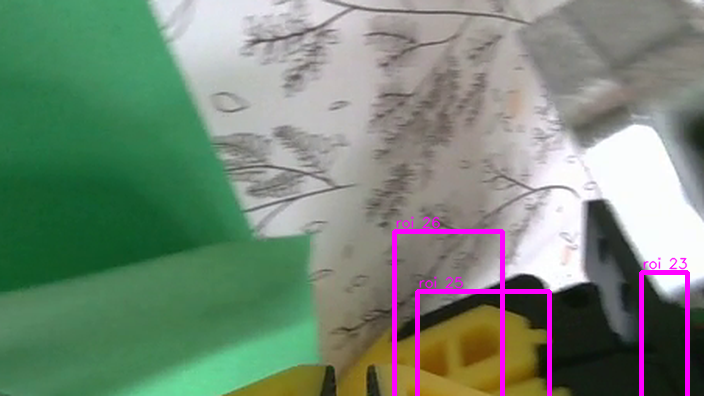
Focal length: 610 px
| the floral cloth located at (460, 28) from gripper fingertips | 0.104 m |
